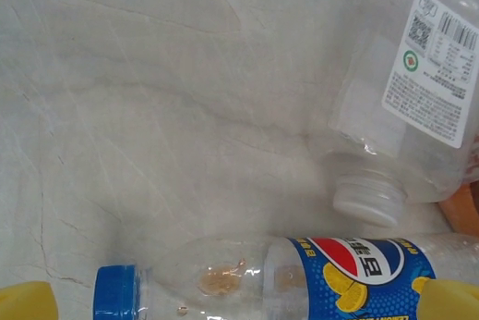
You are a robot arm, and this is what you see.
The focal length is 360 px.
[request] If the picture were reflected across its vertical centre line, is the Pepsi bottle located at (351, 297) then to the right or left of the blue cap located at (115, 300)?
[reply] left
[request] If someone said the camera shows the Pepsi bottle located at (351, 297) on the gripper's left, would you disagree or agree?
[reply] disagree
